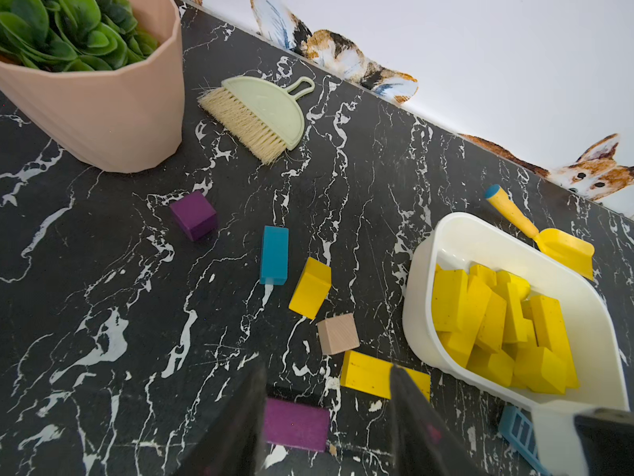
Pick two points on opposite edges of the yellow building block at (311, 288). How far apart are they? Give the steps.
Actual size ≈ 3.0 cm
Edges: (298, 282), (326, 295)
Apparent size = √((326 - 298)² + (295 - 282)²) = 31 px
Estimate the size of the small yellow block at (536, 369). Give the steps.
Actual size ≈ 5.4 cm
Edges: (514, 368), (566, 371)
Apparent size = √((566 - 514)² + (371 - 368)²) = 52 px
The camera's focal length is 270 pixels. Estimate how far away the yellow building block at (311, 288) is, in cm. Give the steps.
Distance from the camera = focal length · actual size / apparent size = 270 · 3.0 / 31 = 26.1 cm
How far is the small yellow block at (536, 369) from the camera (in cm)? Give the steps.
Distance from the camera = focal length · actual size / apparent size = 270 · 5.4 / 52 = 28.0 cm
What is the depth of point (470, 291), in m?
0.280
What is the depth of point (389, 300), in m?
0.305
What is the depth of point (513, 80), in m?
0.413
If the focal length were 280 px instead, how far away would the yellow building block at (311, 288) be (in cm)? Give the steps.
Distance from the camera = focal length · actual size / apparent size = 280 · 3.0 / 31 = 27.1 cm
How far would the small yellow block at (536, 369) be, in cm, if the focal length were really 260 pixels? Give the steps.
Distance from the camera = focal length · actual size / apparent size = 260 · 5.4 / 52 = 27.0 cm
